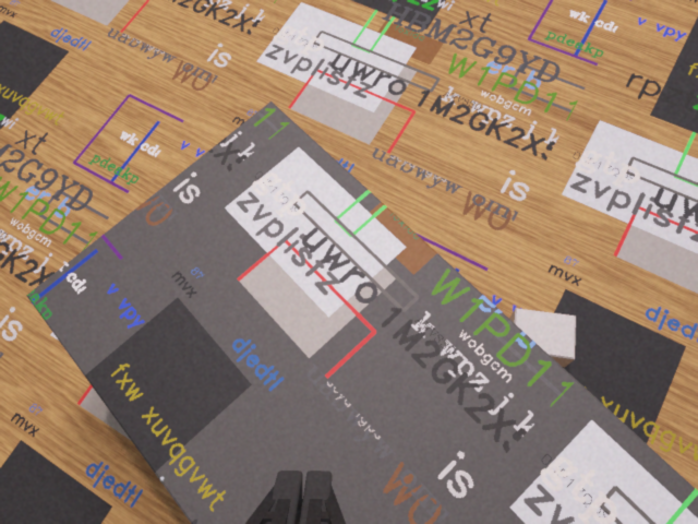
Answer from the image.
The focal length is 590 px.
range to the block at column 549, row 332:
11.3 inches
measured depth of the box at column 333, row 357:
8.6 inches
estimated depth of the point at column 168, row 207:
9.8 inches
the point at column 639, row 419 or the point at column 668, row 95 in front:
the point at column 639, row 419
